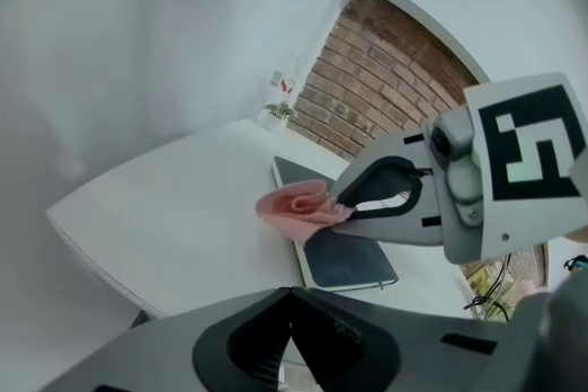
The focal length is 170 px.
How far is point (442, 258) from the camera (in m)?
0.361
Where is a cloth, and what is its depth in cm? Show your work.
Location: (301, 208)
Opposite edges: (289, 185), (316, 230)
Apparent size = √((316 - 289)² + (230 - 185)²) = 52 px
Actual size ≈ 3.8 cm
Distance = focal length × actual size / apparent size = 170 × 3.8 / 52 = 12.4 cm
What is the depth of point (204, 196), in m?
0.161
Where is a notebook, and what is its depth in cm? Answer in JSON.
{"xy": [336, 263], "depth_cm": 15.2}
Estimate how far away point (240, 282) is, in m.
0.116
